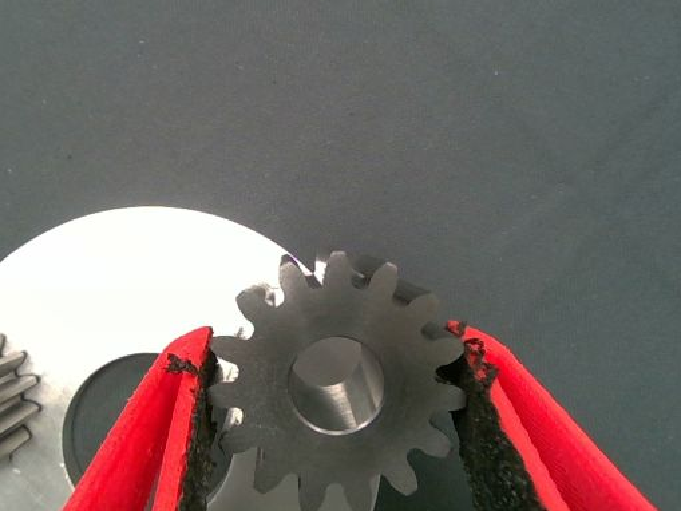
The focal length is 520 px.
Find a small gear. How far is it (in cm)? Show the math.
Position in the image: (325, 418)
Edges: (337, 253), (337, 482)
Size in the image = 482 − 253 = 229 px
Real size ≈ 3.6 cm
Depth = focal length × real size ÷ size in the image = 520 × 3.6 ÷ 229 = 8.2 cm
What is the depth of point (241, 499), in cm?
15.0
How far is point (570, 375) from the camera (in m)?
0.162
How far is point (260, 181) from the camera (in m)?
0.164
